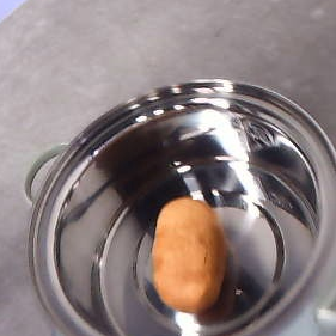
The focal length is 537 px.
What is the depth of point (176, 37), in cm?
70.2
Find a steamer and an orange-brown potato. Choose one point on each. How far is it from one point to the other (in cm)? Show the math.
Steamer: at (41, 240), depth ≈ 41.1 cm
Orange-brown potato: at (189, 254), depth ≈ 39.9 cm
Difference in the image plane ≈ 11.3 cm
Depth difference = 41.1 − 39.9 = 1.2 cm
Total distance = √(difference in the image plane² + depth difference²) = √(11.3² + 1.2²) = 11.4 cm
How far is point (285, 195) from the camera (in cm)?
45.0
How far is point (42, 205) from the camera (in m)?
0.425
